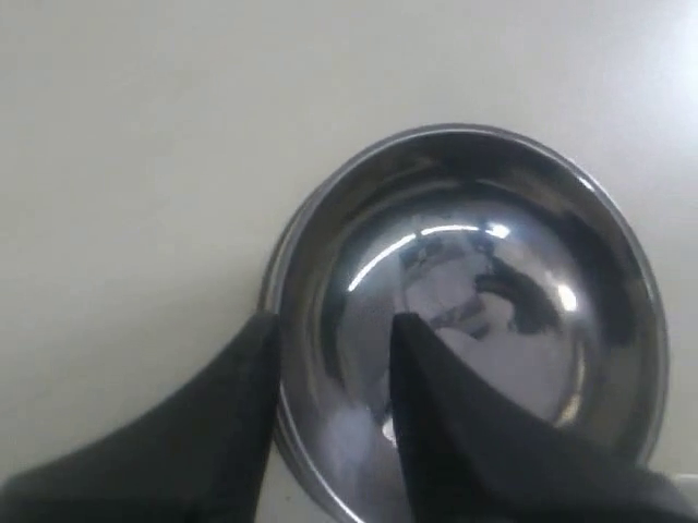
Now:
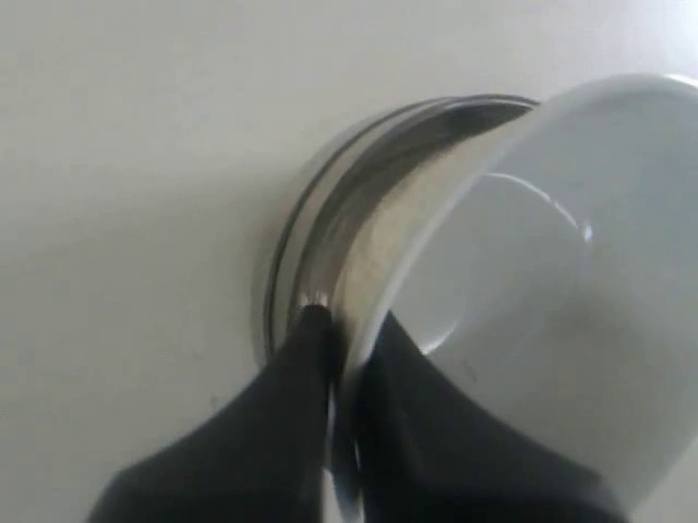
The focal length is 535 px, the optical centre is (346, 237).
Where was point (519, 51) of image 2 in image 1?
[483, 114]
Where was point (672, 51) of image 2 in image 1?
[636, 86]
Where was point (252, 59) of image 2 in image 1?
[238, 164]
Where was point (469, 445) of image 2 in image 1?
on the gripper
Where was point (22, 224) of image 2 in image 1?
[48, 341]
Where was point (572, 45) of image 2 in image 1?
[532, 99]
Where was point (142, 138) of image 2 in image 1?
[149, 247]
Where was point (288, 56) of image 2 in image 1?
[269, 156]
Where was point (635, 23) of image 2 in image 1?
[589, 70]
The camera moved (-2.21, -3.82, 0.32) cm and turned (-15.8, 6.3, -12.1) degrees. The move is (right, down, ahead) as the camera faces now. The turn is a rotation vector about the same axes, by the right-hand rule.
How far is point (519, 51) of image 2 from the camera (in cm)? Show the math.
Same point in image 1: (483, 114)
Lens distortion: small
With the camera's turn undone = (483, 114) rotated by (15.8, -6.3, 12.1) degrees = (473, -20)
Parallax in y = -20 - 51 = -71 px
Pixels from centre = -20 - 237 = -257 px
Depth = (focal length · move down - pixels from centre · move ahead) / parallax = (535 · (-3.82) - (-257) · 0.32) / (-71) = (-2043.7 - (-82.24)) / (-71) = -1961.46 / (-71) = 27.6 cm
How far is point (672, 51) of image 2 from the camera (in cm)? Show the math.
Same point in image 1: (636, 86)
Lens distortion: small
With the camera's turn undone = (636, 86) rotated by (15.8, -6.3, 12.1) degrees = (631, -10)
Parallax in y = -10 - 51 = -61 px
Pixels from centre = -10 - 237 = -247 px
Depth = (focal length · move down - pixels from centre · move ahead) / parallax = (535 · (-3.82) - (-247) · 0.32) / (-61) = (-2043.7 - (-79.04)) / (-61) = -1964.66 / (-61) = 32.2 cm
